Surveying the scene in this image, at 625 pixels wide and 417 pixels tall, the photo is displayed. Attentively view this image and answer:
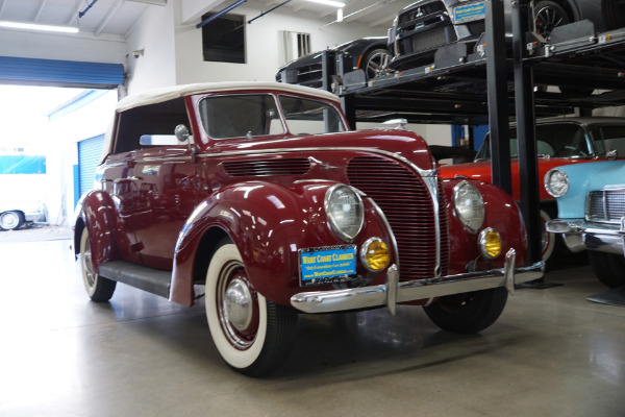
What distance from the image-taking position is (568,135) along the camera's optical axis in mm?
6066

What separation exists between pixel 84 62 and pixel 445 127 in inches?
353

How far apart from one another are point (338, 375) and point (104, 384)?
1.15 m

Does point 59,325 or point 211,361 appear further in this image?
point 59,325

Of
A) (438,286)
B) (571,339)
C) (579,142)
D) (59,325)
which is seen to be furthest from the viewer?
(579,142)

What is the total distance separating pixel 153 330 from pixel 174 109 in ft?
5.17

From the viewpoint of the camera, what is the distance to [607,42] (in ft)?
14.7

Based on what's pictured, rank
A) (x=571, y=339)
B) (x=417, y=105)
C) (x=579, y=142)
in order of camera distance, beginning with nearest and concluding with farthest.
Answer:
(x=571, y=339), (x=579, y=142), (x=417, y=105)

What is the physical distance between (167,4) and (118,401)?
36.6ft

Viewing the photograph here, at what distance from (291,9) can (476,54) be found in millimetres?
9524

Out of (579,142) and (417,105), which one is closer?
(579,142)

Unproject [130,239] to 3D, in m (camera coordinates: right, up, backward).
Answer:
(-1.37, -0.23, -4.49)

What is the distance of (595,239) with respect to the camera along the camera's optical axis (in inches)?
163

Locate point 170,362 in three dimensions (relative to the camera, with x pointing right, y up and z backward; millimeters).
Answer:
(-782, -845, -3285)

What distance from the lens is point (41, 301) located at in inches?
205

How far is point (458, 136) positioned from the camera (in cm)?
1496

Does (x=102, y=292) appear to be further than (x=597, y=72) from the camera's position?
No

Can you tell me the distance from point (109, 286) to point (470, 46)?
151 inches

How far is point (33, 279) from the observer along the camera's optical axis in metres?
6.70

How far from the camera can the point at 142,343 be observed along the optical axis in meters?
3.71

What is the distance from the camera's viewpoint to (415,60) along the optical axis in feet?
19.6

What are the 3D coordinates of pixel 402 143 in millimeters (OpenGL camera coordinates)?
(475, 343, -3145)

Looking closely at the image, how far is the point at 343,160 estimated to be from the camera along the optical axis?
317cm
